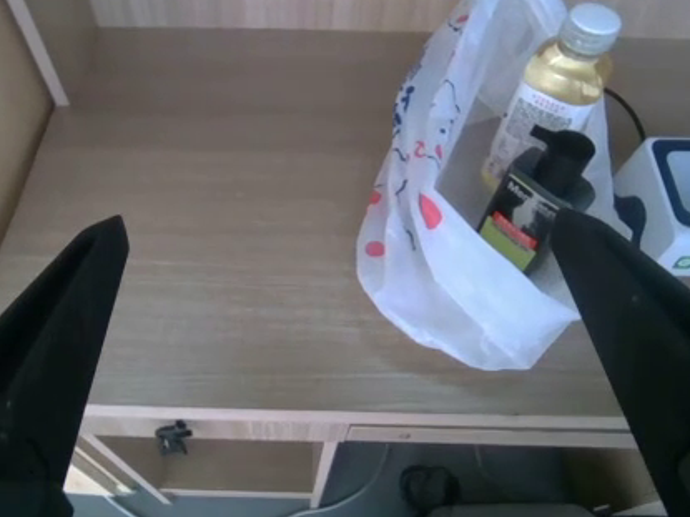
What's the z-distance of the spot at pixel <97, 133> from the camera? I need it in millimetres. approx. 538mm
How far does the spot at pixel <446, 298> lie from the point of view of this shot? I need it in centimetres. approx. 41.5cm
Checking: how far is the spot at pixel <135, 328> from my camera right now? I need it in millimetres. approx. 427mm
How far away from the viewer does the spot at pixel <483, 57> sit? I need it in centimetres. approx. 47.4cm
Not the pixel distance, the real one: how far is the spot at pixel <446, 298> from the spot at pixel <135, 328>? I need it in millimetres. approx. 239mm
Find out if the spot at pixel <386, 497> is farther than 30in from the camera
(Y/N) Y
